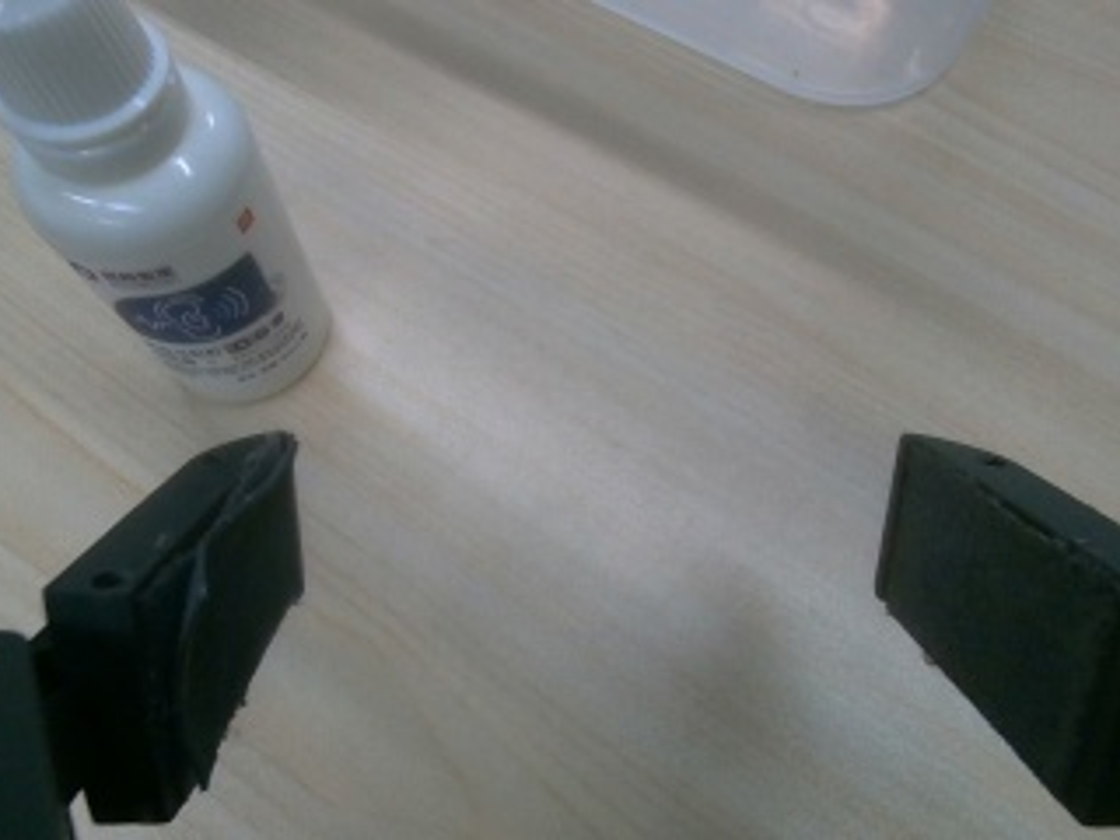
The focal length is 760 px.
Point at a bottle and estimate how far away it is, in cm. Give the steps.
Location: (155, 229)
Endpoints: (38, 227), (249, 135)
Size in the image = √((249 − 38)² + (227 − 135)²) = 230 px
Actual size ≈ 2.8 cm
Distance = focal length × actual size ÷ size in the image = 760 × 2.8 ÷ 230 = 9.3 cm
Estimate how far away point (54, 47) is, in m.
0.076
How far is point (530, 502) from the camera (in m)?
0.130
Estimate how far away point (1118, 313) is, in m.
0.145
